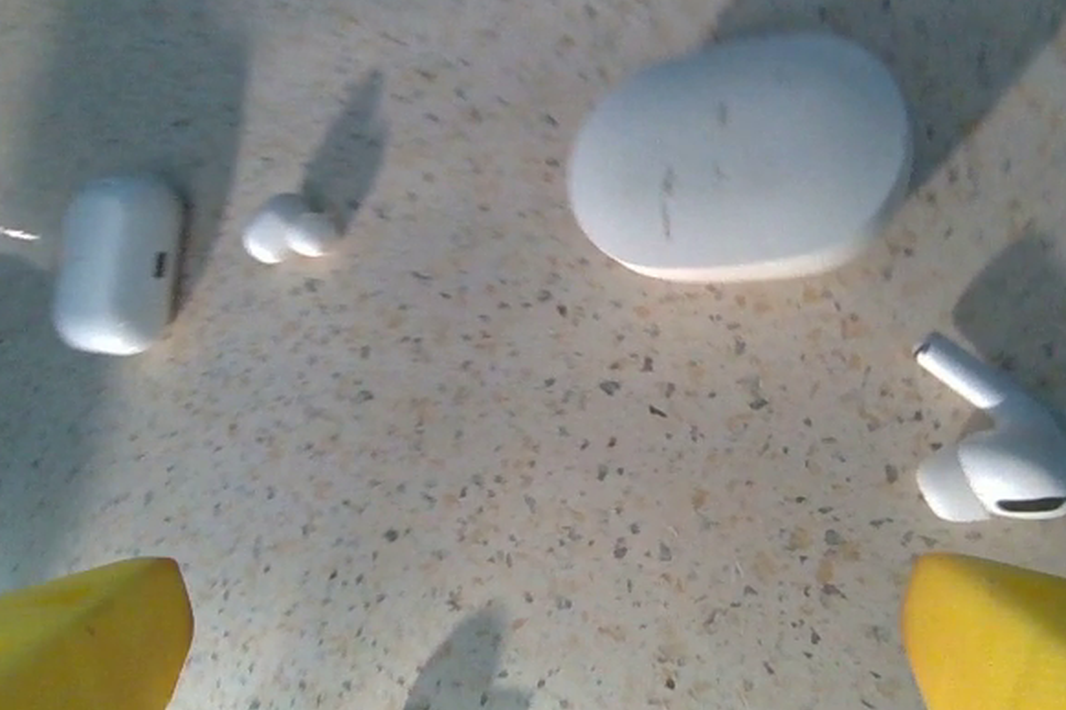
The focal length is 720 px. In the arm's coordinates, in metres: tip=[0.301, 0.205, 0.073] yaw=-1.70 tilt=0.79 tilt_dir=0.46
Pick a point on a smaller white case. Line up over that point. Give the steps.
Smaller white case: at (118, 263)
Where the gripper would land: (690, 543)
Offset right in the picture ≈ -0.169 m
Offset up in the picture ≈ 0.078 m
Picture right, in the arm's axes = (cos(yaw), sin(yaw)) = (cos(-1.70), sin(-1.70)) = (-0.129, -0.992)
Picture up, in the arm's axes = (-sin(yaw), cos(yaw)) = (0.992, -0.129)
Move = offset right × picture right + offset up × picture up = -0.169 × (-0.129, -0.992) + 0.078 × (0.992, -0.129) = (0.099, 0.158) m
Target = tip + move = (0.301, 0.205) + (0.099, 0.158) = (0.400, 0.363) m
Distance to move = √(0.099² + 0.158²) = 0.186 m
Already lined up (within 0.02 m)? 0.186 ≥ 0.02, so no
